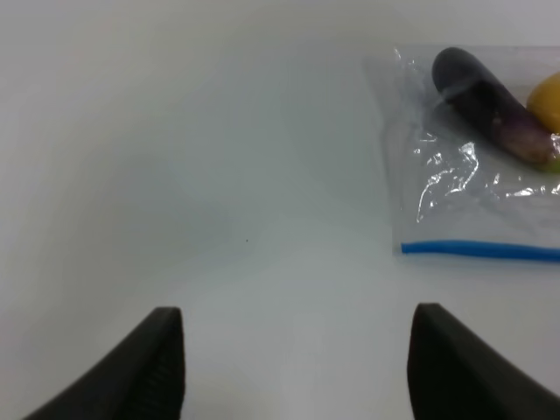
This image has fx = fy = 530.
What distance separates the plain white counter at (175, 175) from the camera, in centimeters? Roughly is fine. 43
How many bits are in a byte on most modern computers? Eight bits
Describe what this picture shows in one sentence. A clear plastic bag with a blue strip along one edge, holding a dark purple, eggplant-like item and something yellow, lies on a plain pale surface, with two dark gripper fingers at the bottom of the view.
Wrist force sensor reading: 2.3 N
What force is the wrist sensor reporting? The wrist sensor is reporting 2.3 N.
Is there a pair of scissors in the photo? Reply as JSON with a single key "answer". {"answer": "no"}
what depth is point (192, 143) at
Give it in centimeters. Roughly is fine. 45
